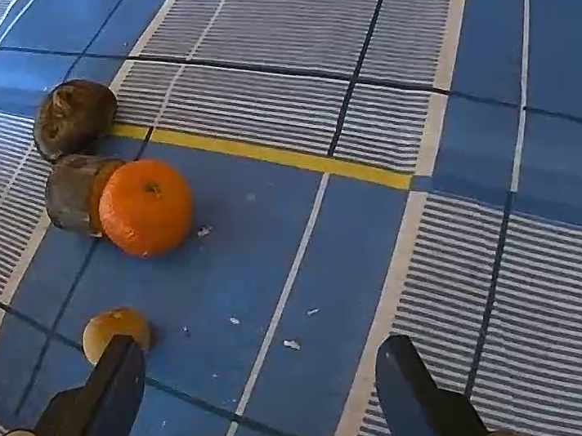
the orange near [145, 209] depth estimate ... 19.1 cm
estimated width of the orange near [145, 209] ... 3.7 cm
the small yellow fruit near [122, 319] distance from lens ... 18.4 cm
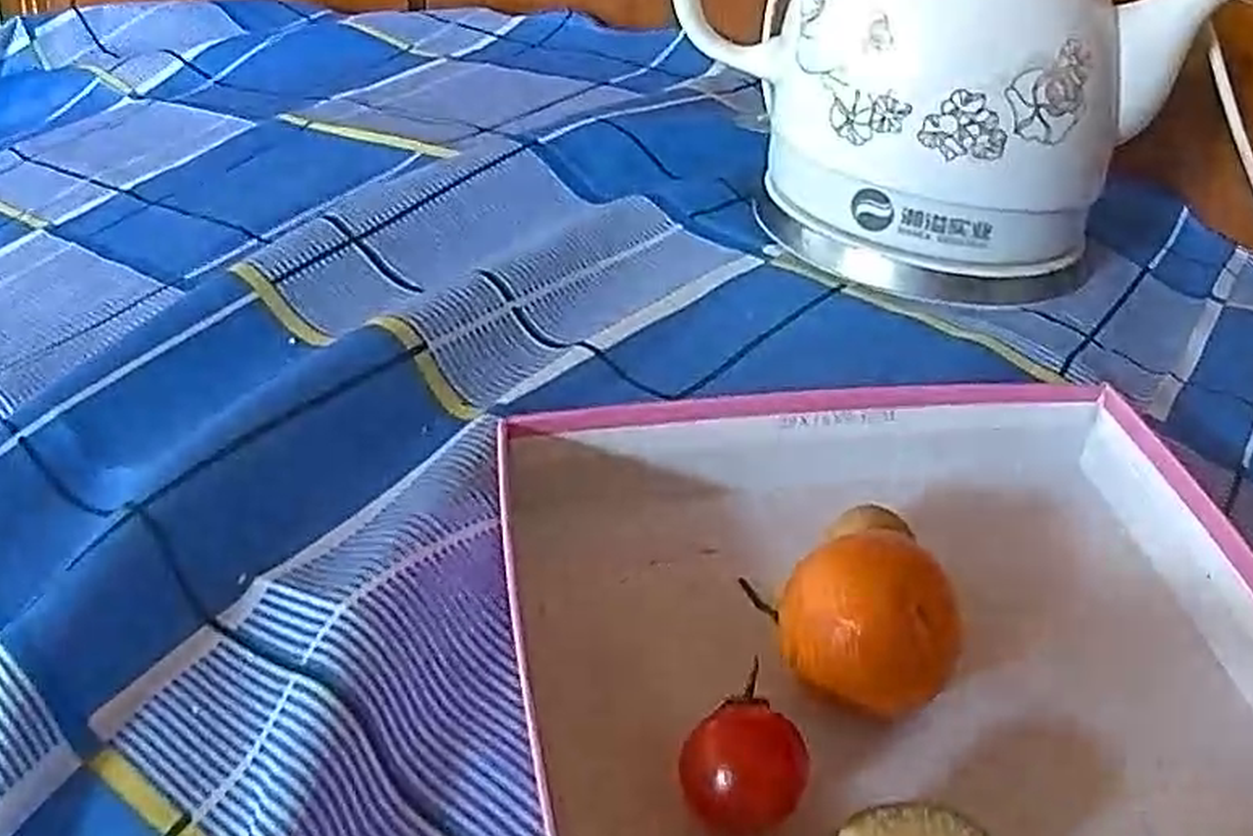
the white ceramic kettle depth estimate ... 32.5 cm
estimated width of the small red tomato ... 2.6 cm
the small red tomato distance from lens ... 18.7 cm
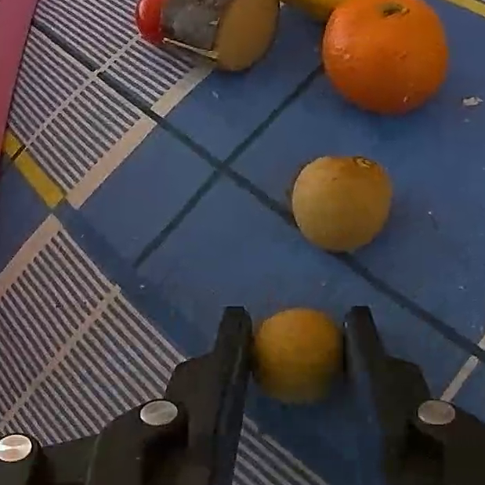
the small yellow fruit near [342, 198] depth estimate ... 12.1 cm
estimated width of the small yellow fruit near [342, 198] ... 2.6 cm
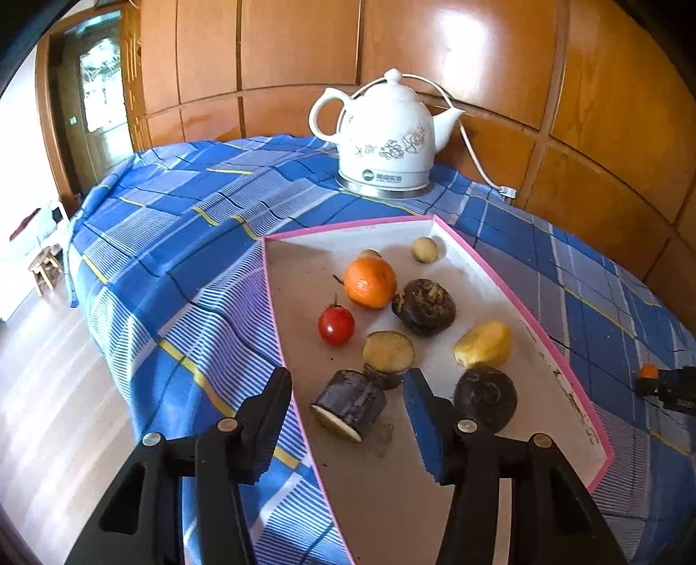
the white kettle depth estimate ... 30.3 cm
